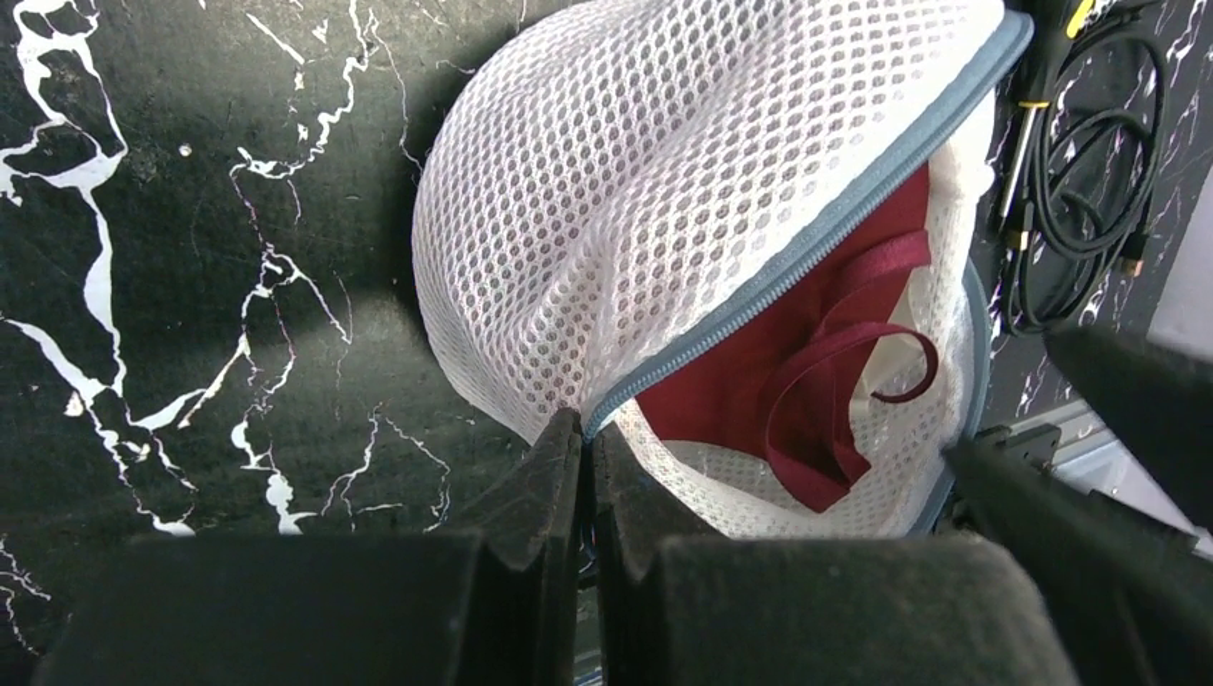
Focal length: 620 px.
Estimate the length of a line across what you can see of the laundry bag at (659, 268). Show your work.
Actual span ≈ 17.1 cm
Endpoints: (415, 268), (971, 268)
Apparent span = 971 − 415 = 556 px
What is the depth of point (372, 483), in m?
0.24
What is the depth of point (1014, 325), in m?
0.42
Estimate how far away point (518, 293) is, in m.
0.15
